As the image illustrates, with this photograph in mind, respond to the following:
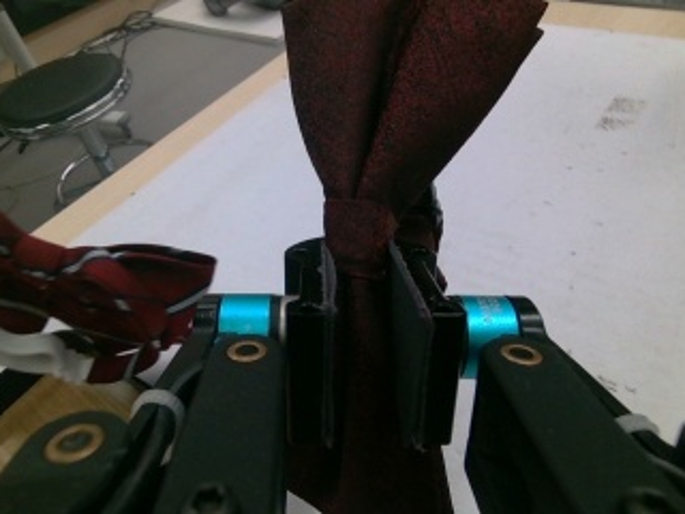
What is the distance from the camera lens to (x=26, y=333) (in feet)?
0.60

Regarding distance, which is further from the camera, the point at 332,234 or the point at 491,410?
the point at 332,234

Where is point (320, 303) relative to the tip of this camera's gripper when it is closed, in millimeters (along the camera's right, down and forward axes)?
(-6, 0, -34)

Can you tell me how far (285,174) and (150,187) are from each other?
0.11 meters

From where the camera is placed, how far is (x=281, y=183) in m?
0.35

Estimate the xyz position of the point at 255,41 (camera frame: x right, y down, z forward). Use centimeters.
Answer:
(-39.8, -98.4, 209.5)

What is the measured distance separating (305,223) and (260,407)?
268 mm

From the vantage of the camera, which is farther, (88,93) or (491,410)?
(88,93)

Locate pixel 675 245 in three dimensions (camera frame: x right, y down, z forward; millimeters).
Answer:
(193, -7, 282)

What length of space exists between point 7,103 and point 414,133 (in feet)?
4.09

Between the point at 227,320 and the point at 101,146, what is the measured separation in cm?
136.2

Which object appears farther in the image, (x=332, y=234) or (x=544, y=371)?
(x=332, y=234)

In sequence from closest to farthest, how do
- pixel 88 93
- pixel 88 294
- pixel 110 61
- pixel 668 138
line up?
pixel 88 294 < pixel 668 138 < pixel 88 93 < pixel 110 61

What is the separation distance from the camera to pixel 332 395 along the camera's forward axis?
0.08 meters

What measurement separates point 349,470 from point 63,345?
0.16 metres

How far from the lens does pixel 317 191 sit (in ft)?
1.12

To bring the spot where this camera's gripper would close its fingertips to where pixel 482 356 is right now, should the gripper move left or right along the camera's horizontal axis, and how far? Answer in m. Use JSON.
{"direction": "right", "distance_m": 0.019}

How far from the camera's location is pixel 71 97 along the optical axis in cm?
98.8

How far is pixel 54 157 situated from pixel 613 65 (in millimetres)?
1762

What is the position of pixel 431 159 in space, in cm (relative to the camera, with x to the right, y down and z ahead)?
(1.7, -1.9, 9.2)

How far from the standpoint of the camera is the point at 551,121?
0.38 m

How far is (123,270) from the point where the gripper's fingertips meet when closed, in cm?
10.1

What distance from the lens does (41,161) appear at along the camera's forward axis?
1600 mm

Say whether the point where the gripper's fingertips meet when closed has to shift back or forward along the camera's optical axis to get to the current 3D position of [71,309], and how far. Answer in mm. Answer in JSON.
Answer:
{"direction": "forward", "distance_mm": 69}

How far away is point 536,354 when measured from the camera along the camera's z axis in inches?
2.80

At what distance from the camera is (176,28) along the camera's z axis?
90.98 inches

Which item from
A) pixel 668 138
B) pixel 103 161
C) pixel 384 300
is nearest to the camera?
pixel 384 300
